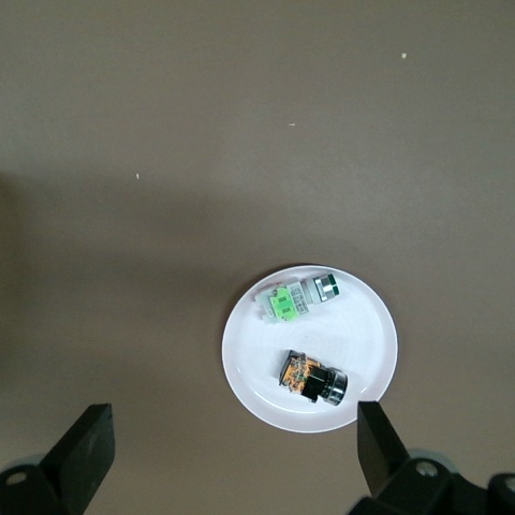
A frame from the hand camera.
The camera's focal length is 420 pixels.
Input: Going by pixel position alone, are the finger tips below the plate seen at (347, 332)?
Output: Yes.
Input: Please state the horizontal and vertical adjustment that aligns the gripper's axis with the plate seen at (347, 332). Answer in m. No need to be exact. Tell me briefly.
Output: Move the gripper 0.10 meters right and 0.05 meters down.
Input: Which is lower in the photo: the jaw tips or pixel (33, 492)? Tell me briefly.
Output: In the photo, pixel (33, 492) appears lower than the jaw tips.
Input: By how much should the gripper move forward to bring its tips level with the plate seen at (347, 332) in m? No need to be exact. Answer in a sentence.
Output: The remaining forward travel before the fingers are even with the plate seen at (347, 332) is 0.27 meters.
